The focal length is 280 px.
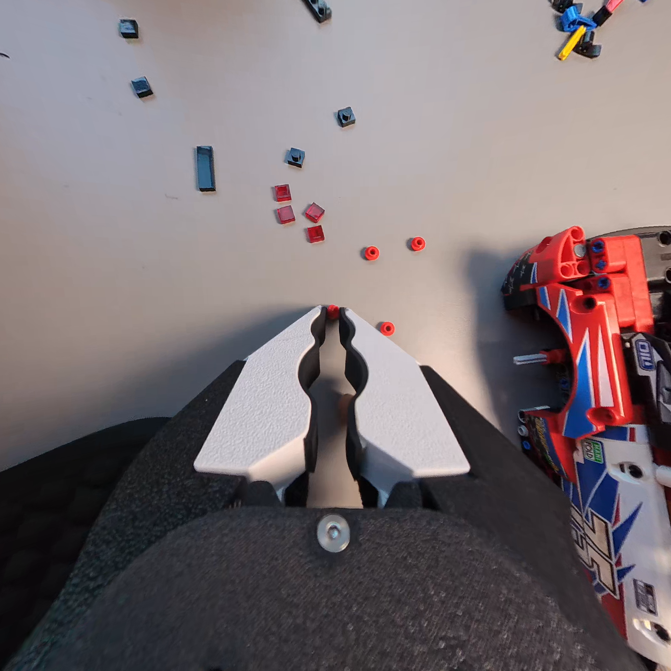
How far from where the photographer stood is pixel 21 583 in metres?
0.12

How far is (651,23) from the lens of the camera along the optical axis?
0.602 ft

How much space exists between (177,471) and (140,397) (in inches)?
4.20

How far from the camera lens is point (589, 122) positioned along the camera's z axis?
17.6cm

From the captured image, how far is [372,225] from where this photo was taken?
0.531ft

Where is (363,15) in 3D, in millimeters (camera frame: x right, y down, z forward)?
(17, -191, 168)

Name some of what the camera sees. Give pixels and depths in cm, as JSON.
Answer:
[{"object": "car", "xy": [599, 381], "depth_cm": 11.9}]

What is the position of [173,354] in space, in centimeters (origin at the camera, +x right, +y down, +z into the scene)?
(-8.6, 1.0, 14.9)

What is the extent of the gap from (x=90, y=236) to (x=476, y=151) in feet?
0.73

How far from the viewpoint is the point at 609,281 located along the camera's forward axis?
0.12m

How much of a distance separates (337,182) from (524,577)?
0.572 ft

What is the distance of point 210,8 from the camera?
160 millimetres

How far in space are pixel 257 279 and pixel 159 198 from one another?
0.07 m

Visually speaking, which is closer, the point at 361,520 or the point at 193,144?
the point at 361,520

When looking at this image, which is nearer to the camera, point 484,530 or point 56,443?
point 484,530

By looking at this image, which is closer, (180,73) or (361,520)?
(361,520)

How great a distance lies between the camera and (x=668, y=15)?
18.5 centimetres

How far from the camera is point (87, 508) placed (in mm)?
122
